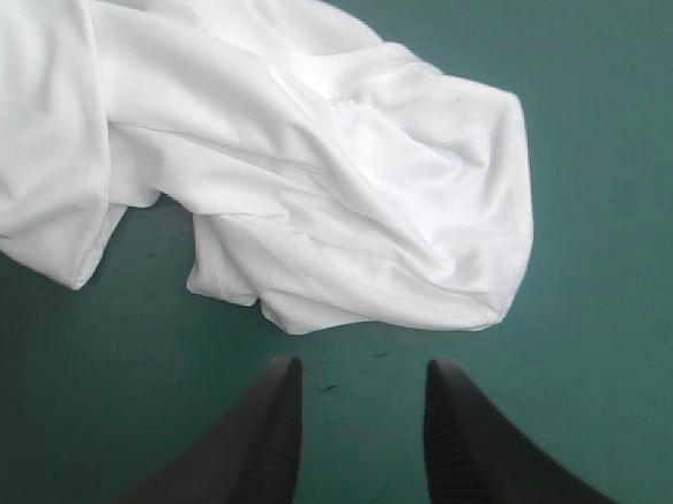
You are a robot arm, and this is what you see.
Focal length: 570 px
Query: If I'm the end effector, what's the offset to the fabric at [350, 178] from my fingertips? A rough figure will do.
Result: 1 cm to the left, then 1 cm up, then 18 cm forward
